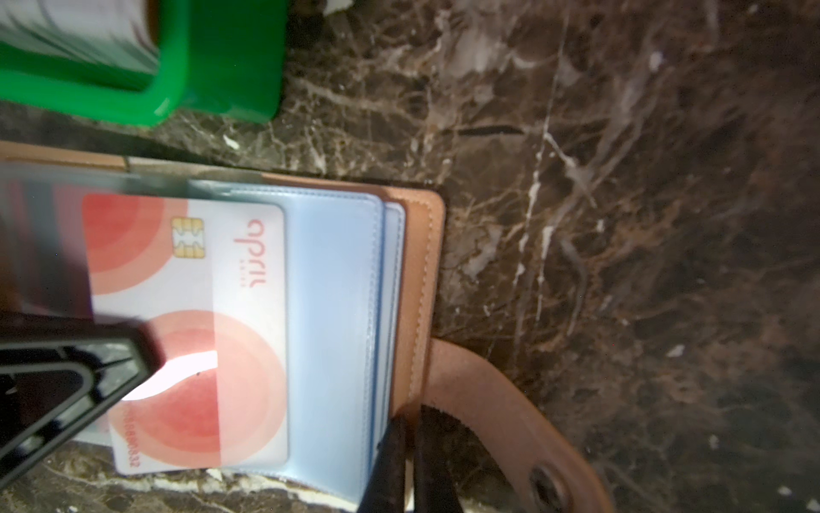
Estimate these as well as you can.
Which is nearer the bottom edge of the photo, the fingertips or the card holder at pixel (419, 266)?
the fingertips
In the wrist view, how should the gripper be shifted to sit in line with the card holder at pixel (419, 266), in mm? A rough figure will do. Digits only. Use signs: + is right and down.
3, -51
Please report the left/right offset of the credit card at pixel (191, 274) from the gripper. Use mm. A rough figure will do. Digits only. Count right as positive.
-62
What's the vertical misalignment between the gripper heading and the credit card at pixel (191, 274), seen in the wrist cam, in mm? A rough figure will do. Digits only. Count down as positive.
-49
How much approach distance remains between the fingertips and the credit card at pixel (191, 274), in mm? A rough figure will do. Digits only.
9
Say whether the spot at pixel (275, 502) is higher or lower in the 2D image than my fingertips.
lower
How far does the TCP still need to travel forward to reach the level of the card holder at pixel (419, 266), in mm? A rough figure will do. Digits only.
11
